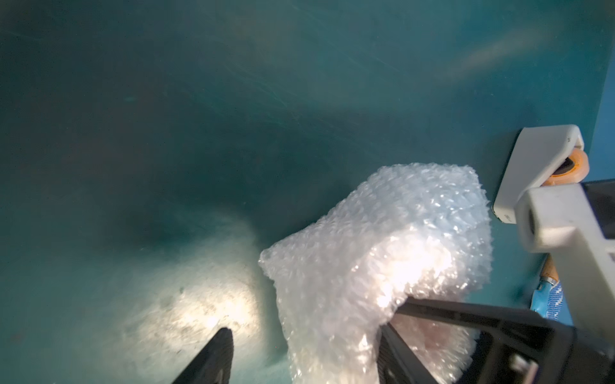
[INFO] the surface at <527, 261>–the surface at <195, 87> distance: 0.51 m
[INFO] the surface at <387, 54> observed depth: 0.18 m
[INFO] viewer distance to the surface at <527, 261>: 0.35 m
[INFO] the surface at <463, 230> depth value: 0.10 m
